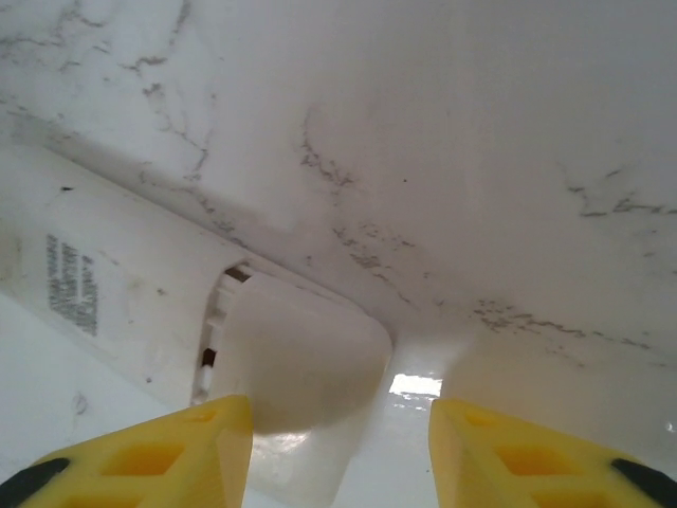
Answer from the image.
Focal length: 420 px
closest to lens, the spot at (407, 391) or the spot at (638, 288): the spot at (638, 288)
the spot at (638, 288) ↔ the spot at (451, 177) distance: 3.9 centimetres
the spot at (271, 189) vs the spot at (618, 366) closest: the spot at (618, 366)
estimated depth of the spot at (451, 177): 8.2 centimetres
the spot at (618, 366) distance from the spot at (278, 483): 7.9 centimetres
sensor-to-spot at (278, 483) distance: 10.1 centimetres
